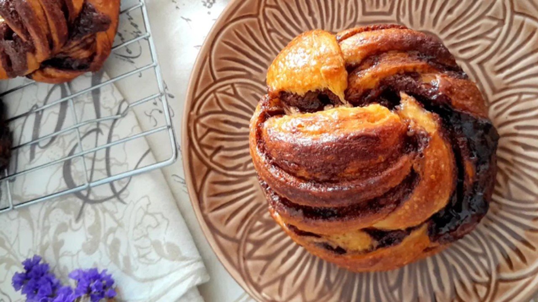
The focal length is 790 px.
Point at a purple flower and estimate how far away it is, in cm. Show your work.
Position in the image: (93, 284)
Opposite edges: (69, 275), (115, 291)
Size in the image = sqrt((115 - 69)^2 + (291 - 275)^2) = 49 px
True size ≈ 2.6 cm
Distance = focal length * true size / size in the image = 790 * 2.6 / 49 = 41.9 cm
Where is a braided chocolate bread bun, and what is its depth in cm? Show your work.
Position in the image: (372, 147)
Opposite edges: (286, 46), (456, 240)
Size in the image = sqrt((456 - 286)^2 + (240 - 46)^2) = 258 px
True size ≈ 10.6 cm
Distance = focal length * true size / size in the image = 790 * 10.6 / 258 = 32.5 cm
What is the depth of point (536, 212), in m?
0.341
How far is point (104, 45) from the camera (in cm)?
42.0
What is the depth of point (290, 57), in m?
0.340
